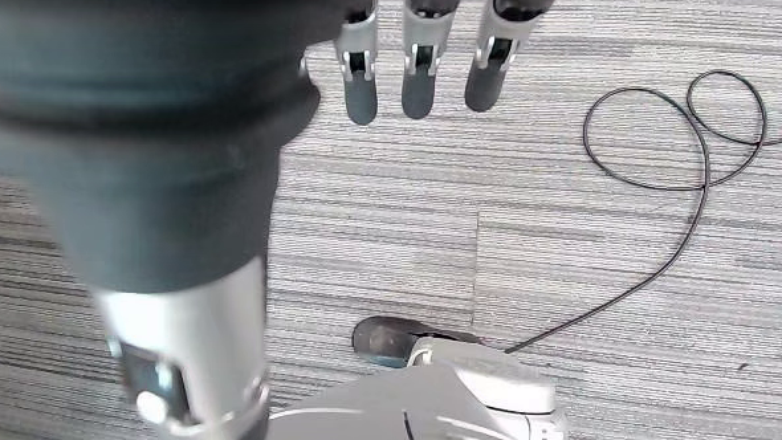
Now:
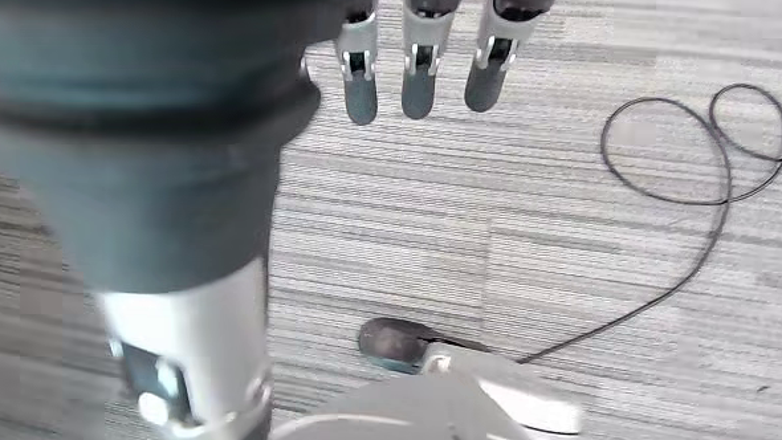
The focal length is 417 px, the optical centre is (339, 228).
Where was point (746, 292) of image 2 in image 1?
[726, 273]
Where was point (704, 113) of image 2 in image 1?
[681, 100]
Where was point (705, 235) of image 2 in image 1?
[685, 219]
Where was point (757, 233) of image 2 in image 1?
[736, 216]
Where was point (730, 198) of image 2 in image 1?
[709, 182]
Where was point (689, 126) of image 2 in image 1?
[667, 114]
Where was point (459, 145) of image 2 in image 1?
[445, 142]
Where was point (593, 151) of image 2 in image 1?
[575, 143]
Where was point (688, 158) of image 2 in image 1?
[667, 145]
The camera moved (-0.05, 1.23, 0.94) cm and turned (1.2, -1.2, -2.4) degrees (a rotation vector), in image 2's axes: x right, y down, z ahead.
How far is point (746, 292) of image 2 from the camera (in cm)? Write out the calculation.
Same point in image 1: (726, 273)
Lens distortion: small
With the camera's turn undone = (726, 273) rotated by (-1.2, 1.2, 2.4) degrees = (741, 300)
Parallax in y = 300 - 292 = 8 px, too small to triangulate
Depth: about 55.2 cm
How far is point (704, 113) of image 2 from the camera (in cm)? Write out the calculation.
Same point in image 1: (681, 100)
Lens distortion: small
With the camera's turn undone = (681, 100) rotated by (-1.2, 1.2, 2.4) degrees = (699, 122)
Parallax in y = 122 - 113 = 9 px, too small to triangulate
Depth: about 57.5 cm
